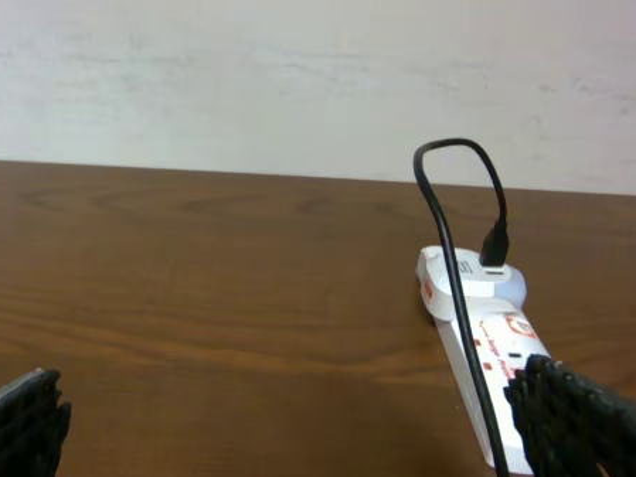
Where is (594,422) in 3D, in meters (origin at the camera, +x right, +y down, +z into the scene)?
(0.044, 0.030, 0.077)

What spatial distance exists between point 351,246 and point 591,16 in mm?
369

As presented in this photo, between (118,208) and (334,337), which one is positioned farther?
(118,208)

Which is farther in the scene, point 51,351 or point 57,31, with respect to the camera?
point 57,31

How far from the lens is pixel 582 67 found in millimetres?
554

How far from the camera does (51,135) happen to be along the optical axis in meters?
0.58

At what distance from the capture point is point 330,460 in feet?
0.86

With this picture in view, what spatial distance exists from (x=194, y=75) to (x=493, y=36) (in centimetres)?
34.9

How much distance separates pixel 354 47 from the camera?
53.9 centimetres

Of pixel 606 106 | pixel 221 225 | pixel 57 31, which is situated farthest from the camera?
pixel 606 106

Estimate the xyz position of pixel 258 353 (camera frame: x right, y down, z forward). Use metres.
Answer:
(-0.043, 0.083, 0.330)

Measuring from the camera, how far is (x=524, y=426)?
93mm

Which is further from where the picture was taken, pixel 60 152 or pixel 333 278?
pixel 60 152

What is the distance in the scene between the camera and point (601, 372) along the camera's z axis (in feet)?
1.14

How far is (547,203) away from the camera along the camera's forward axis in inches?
23.43

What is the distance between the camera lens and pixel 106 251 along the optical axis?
424 mm

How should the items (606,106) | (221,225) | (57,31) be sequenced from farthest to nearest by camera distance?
(606,106) → (57,31) → (221,225)

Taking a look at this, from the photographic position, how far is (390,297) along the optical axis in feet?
1.30

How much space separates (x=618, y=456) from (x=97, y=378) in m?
0.30

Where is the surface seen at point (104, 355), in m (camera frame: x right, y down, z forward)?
(-0.152, 0.084, 0.313)

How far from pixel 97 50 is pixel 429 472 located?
0.56 meters

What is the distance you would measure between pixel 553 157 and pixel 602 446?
2.015ft

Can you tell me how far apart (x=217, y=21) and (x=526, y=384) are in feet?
1.75
